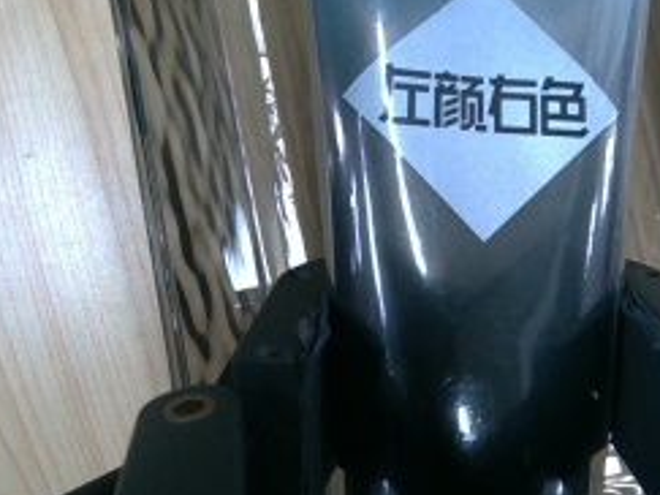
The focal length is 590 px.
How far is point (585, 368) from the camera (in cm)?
8.1
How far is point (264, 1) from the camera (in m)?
0.196
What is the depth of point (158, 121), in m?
0.123
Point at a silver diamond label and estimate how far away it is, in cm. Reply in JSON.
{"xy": [487, 107], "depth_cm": 7.2}
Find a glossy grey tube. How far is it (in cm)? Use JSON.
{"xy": [479, 36], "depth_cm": 7.2}
